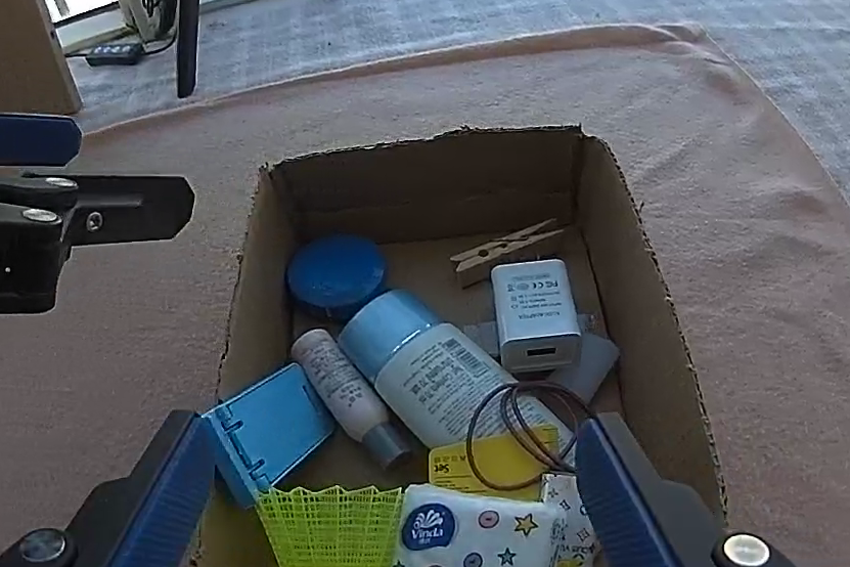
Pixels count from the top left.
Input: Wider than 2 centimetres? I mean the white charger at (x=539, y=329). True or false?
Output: true
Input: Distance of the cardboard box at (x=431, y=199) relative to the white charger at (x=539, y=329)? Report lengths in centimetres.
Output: 10.0 centimetres
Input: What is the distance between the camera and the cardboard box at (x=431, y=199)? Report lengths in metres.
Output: 0.328 metres
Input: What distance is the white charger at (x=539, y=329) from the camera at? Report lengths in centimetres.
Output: 26.0 centimetres
